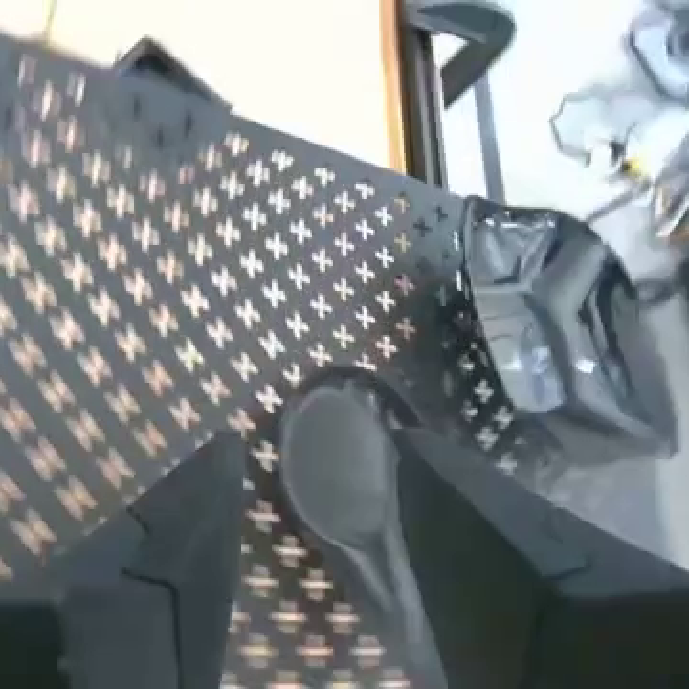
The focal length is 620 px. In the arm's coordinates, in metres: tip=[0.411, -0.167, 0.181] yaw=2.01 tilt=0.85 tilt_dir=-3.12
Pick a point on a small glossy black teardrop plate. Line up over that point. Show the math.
Small glossy black teardrop plate: at (341, 469)
Where the gripper would land: (218, 497)
Gap right in the picture ≈ 0.036 m
Gap up in the picture ≈ 0.011 m
Picture right, in the arm's axes = (cos(yaw), sin(yaw)) = (cos(2.01), sin(2.01)) = (-0.425, 0.905)
Picture up, in the arm's axes = (-sin(yaw), cos(yaw)) = (-0.905, -0.425)
Move = gap right × picture right + gap up × picture up = 0.036 × (-0.425, 0.905) + 0.011 × (-0.905, -0.425) = (-0.025, 0.028) m
Goal = tip + move = (0.411, -0.167) + (-0.025, 0.028) = (0.386, -0.139) m
Distance to move = √((-0.025)² + 0.028²) = 0.038 m
Lined up before the move (within 0.02 m)? 0.038 ≥ 0.02, so no
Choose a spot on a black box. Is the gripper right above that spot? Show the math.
Black box: at (555, 330)
Where the gripper would land: (218, 497)
Gap right in the picture ≈ 0.100 m
Gap up in the picture ≈ 0.055 m
Picture right, in the arm's axes = (cos(yaw), sin(yaw)) = (cos(2.01), sin(2.01)) = (-0.425, 0.905)
Picture up, in the arm's axes = (-sin(yaw), cos(yaw)) = (-0.905, -0.425)
Move = gap right × picture right + gap up × picture up = 0.100 × (-0.425, 0.905) + 0.055 × (-0.905, -0.425) = (-0.092, 0.067) m
Goal = tip + move = (0.411, -0.167) + (-0.092, 0.067) = (0.319, -0.100) m
Distance to move = √((-0.092)² + 0.067²) = 0.114 m
Lined up (within 0.02 m)? 0.114 ≥ 0.02, so no
